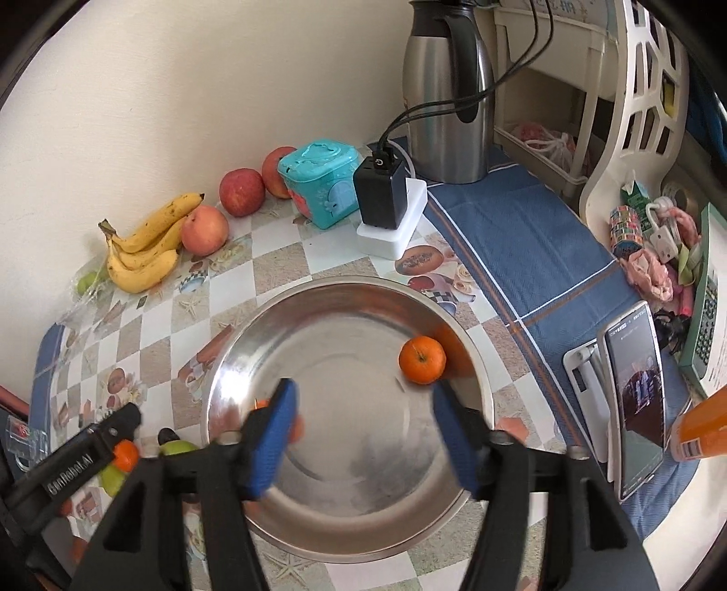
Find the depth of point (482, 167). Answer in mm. roughly 334 mm
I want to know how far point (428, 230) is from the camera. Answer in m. roughly 0.307 m
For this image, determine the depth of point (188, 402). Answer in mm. roughly 246 mm
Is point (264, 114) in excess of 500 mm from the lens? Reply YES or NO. NO
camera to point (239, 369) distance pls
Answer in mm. roughly 237 mm
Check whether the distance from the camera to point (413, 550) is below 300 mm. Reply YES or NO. YES
